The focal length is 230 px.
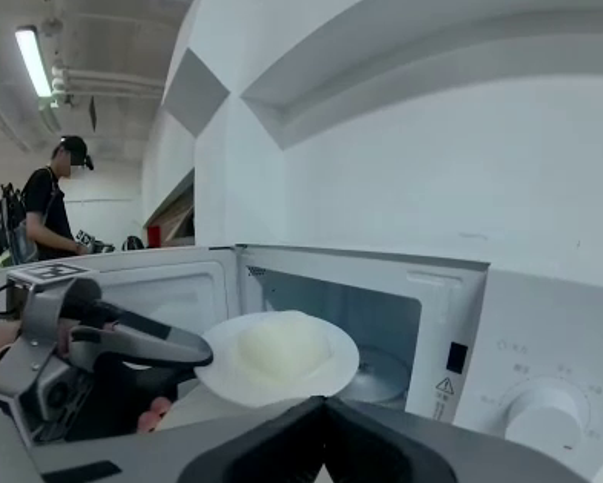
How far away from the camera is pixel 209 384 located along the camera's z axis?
14.6 cm

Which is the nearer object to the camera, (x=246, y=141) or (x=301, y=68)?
(x=301, y=68)

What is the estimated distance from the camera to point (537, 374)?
0.213 feet

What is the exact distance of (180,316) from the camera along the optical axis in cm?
32.3

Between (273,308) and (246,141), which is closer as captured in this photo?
(273,308)

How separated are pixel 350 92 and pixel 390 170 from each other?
267 millimetres

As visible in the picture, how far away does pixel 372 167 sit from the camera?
52.6 cm

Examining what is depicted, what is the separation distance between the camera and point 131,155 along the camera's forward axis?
4.304 meters

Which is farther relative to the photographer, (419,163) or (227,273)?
(419,163)

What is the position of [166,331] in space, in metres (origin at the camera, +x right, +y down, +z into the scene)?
(-0.107, 0.066, 0.161)

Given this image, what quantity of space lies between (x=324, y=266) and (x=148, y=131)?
515.0 cm

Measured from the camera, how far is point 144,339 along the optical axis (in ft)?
0.476

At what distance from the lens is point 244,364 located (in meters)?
0.171

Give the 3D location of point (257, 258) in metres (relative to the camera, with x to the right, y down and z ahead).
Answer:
(-0.064, 0.023, 0.333)

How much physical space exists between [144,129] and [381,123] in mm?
4921

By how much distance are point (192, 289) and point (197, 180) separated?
31.47 inches

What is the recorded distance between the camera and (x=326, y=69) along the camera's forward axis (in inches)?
23.16

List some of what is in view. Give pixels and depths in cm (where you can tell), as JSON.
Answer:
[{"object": "knob", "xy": [546, 416]}, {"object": "plate", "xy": [278, 358], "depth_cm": 17.0}]
